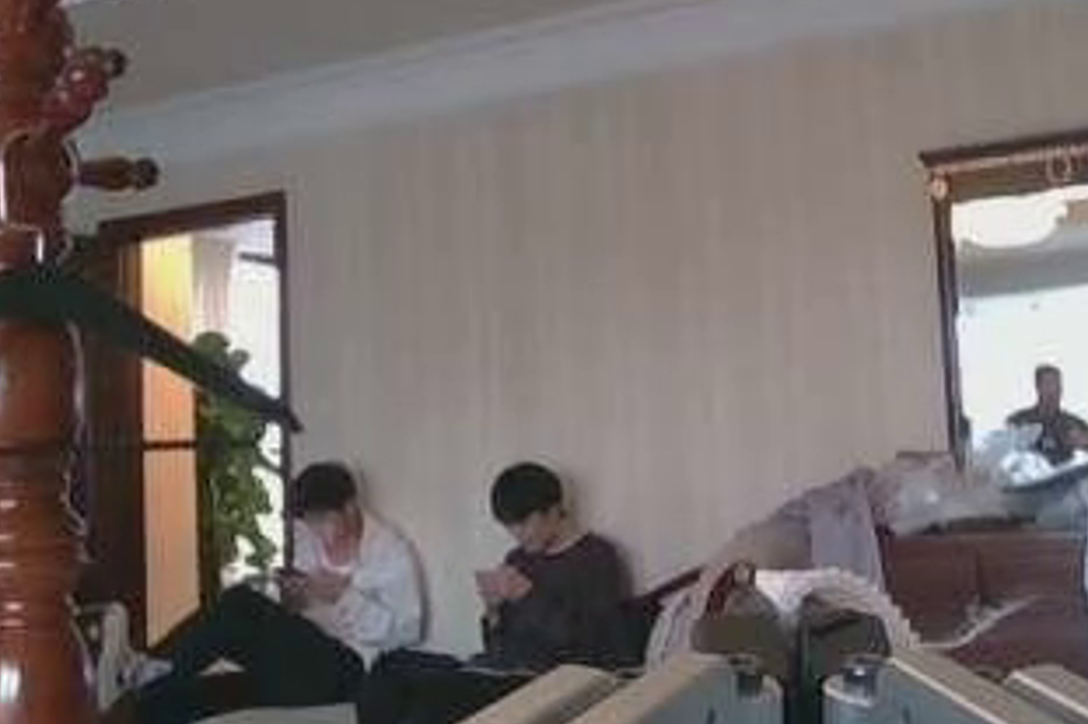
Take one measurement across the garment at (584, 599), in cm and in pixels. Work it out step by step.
Real size ≈ 36.9 cm
Edge pixels: (506, 603), (632, 598)
Apparent size = √((632 − 506)² + (603 − 598)²) = 126 px
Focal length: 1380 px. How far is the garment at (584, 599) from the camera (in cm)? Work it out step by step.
Distance from the camera = focal length × real size / apparent size = 1380 × 36.9 / 126 = 404.1 cm
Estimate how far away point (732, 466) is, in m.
4.08
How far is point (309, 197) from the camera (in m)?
4.88
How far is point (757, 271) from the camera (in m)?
4.08
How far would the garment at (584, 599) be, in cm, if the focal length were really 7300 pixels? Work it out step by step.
Distance from the camera = focal length × real size / apparent size = 7300 × 36.9 / 126 = 2137.9 cm
